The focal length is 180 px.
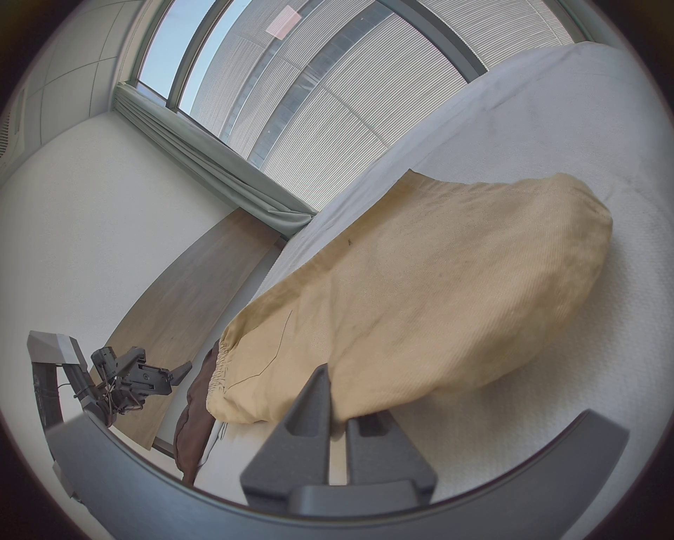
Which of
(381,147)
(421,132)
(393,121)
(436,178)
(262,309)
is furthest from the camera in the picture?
(381,147)

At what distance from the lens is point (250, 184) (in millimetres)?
1062

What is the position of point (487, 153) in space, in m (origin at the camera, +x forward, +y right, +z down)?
(0.145, 0.171, -0.132)

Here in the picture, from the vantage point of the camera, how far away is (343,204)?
616mm

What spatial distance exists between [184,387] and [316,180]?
1355mm

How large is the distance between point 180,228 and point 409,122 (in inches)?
58.39

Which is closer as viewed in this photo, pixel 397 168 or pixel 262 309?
pixel 262 309

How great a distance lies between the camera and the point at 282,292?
0.26m

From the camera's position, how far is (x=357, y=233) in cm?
21.2

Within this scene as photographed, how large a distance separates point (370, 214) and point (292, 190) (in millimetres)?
1156

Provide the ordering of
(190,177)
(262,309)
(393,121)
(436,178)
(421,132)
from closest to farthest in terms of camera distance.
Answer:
1. (436,178)
2. (262,309)
3. (421,132)
4. (393,121)
5. (190,177)

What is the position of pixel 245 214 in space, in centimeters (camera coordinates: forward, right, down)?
(122.4, -66.7, -41.5)

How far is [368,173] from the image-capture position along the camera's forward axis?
70.2 centimetres

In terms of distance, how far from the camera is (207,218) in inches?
41.39

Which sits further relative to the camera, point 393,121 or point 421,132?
point 393,121

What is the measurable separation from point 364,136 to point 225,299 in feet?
3.95

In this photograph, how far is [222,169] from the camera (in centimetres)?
99.9

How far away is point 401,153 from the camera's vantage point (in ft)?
1.58

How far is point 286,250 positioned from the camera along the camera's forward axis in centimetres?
102.6

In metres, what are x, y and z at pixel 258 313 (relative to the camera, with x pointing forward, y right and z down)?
(0.279, -0.125, 0.069)

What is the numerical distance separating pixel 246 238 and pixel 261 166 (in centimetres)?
54.2

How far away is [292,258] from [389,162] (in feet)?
1.56
